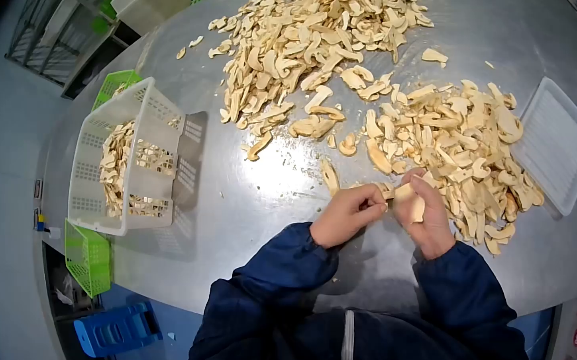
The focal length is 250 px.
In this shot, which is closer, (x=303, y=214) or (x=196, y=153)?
(x=303, y=214)

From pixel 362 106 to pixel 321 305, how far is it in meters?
0.387

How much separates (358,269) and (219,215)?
31.3 cm

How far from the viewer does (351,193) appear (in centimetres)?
34.0

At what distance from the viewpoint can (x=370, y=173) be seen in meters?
0.422

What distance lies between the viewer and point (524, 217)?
0.289 meters

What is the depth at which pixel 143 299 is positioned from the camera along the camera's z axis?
1.597 meters

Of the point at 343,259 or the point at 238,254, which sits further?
the point at 238,254

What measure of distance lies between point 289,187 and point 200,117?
32.6 centimetres

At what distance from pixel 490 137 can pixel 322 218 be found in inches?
13.26

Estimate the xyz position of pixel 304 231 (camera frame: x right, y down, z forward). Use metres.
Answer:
(0.023, 0.074, 0.347)

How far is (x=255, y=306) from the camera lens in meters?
0.324

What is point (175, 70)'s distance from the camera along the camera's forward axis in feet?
2.290

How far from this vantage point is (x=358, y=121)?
17.64 inches

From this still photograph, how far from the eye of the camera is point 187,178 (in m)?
0.576

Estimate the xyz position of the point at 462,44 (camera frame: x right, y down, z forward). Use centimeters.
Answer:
(38.4, -33.2, 39.8)

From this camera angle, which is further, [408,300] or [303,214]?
[303,214]

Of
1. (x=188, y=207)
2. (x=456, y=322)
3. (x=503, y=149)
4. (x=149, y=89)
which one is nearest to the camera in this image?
(x=456, y=322)

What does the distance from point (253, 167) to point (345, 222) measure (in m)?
0.254

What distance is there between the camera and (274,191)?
482 mm

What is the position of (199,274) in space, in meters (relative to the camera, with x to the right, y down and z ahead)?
(-0.213, 0.213, 0.513)

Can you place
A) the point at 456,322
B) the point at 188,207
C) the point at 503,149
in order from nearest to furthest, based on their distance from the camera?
1. the point at 456,322
2. the point at 503,149
3. the point at 188,207

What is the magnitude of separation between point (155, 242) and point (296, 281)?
45.9 centimetres
